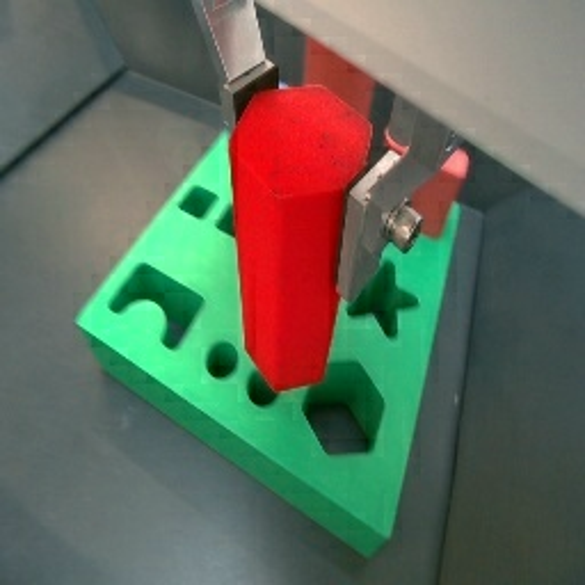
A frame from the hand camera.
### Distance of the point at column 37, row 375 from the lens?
283 mm.

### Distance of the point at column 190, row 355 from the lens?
240 mm.

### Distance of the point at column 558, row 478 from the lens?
205 mm.

